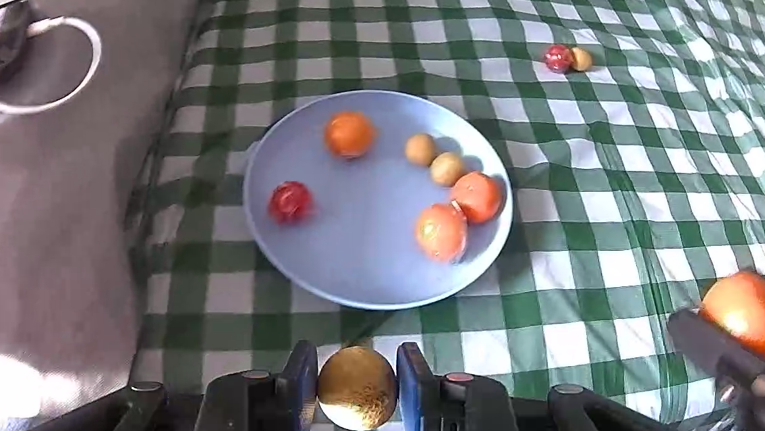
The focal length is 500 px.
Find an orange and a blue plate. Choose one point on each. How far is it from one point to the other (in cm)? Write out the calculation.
Orange: at (349, 133), depth ≈ 37.9 cm
Blue plate: at (357, 255), depth ≈ 35.4 cm
Offset in the image plane ≈ 9.2 cm
Depth offset = 37.9 − 35.4 = 2.5 cm
Distance = √(offset in the image plane² + depth offset²) = √(9.2² + 2.5²) = 9.5 cm
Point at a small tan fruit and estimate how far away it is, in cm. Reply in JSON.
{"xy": [446, 169], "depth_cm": 37.7}
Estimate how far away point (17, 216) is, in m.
0.22
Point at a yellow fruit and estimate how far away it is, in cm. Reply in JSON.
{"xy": [357, 379], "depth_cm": 12.7}
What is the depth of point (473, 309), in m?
0.34
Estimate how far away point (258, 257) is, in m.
0.35
